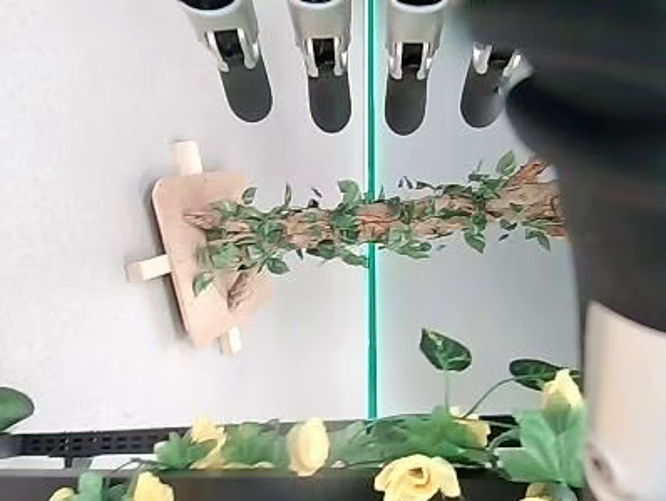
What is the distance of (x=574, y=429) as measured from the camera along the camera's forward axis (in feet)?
0.431

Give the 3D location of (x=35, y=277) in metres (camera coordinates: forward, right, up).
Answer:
(0.707, -0.368, -0.035)

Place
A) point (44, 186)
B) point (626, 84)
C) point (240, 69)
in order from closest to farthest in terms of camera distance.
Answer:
1. point (626, 84)
2. point (240, 69)
3. point (44, 186)

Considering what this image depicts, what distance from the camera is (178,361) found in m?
0.863

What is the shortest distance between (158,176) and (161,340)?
0.297 m

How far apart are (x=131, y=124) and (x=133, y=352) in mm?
396

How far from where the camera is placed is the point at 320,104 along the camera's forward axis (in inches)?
7.77

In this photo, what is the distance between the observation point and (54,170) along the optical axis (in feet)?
2.575

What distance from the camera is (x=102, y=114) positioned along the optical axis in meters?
0.902

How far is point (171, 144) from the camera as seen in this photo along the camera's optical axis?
102.5 centimetres

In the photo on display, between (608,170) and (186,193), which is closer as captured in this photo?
(608,170)

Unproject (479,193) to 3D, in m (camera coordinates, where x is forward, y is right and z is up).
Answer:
(0.727, 0.209, 0.081)

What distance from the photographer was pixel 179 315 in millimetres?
894

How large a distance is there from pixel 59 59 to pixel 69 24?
7.9 centimetres

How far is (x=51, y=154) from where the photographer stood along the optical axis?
2.593 feet

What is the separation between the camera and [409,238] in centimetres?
78.3

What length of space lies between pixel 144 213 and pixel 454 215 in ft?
1.667

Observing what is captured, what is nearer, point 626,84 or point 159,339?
point 626,84

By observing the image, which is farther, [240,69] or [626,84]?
[240,69]

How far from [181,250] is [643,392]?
0.849 metres

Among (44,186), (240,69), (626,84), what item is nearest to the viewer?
(626,84)

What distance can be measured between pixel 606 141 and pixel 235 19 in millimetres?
111

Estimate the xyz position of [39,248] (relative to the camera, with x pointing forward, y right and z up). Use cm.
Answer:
(72.5, -37.3, 0.1)
